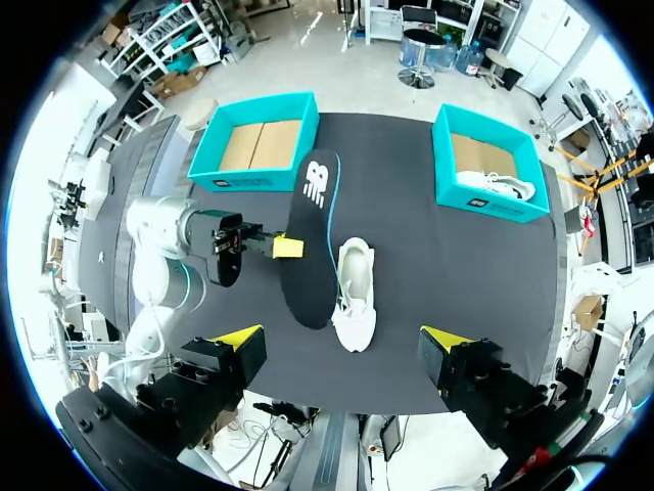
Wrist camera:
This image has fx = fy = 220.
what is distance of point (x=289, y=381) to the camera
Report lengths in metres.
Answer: ~0.552 metres
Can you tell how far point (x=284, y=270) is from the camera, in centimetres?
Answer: ~30.1 centimetres
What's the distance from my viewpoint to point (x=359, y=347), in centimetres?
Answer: ~50.2 centimetres
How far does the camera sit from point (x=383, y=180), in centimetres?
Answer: ~60.7 centimetres
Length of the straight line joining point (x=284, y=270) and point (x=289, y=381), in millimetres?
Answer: ~449 millimetres
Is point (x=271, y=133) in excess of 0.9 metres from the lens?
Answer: no
